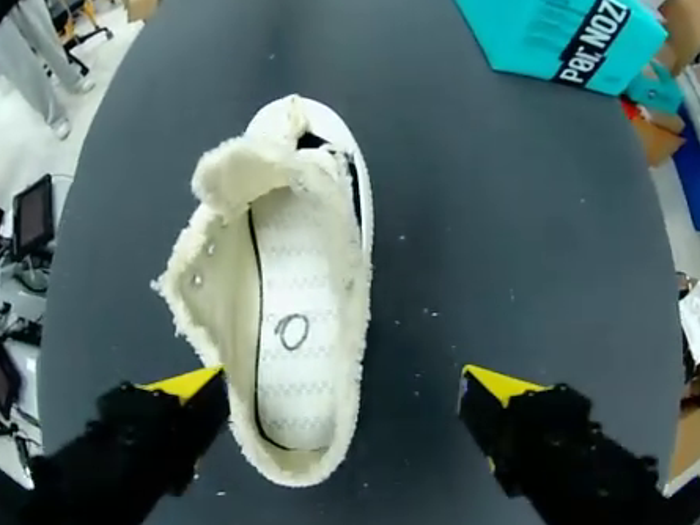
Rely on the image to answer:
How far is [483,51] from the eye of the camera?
0.307 meters

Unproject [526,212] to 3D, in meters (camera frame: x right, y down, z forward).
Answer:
(0.154, -0.041, 0.258)

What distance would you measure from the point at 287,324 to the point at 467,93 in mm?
279

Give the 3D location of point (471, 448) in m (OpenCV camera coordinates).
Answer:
(0.091, 0.141, 0.209)

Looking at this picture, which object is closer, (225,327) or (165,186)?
(225,327)

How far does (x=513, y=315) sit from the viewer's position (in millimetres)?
235

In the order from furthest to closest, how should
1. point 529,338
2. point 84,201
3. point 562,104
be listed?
1. point 562,104
2. point 84,201
3. point 529,338

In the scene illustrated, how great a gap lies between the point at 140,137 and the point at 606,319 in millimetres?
489

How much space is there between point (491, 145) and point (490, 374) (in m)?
0.249

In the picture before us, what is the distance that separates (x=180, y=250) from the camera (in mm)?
138

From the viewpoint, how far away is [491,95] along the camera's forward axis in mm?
292

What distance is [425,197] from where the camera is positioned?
25.8 centimetres

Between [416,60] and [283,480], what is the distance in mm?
387

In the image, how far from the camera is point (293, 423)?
197 mm

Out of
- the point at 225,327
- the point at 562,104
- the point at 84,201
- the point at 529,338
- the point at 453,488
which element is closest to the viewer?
the point at 225,327

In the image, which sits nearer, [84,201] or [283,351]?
[283,351]

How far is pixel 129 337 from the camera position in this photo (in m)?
0.222

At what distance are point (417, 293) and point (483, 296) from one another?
0.174ft

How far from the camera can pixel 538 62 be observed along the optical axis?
276 millimetres

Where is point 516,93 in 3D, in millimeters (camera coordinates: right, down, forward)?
(186, -183, 296)

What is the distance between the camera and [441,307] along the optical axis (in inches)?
9.27

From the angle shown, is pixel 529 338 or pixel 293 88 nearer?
pixel 529 338

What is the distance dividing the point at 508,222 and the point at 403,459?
0.673 feet
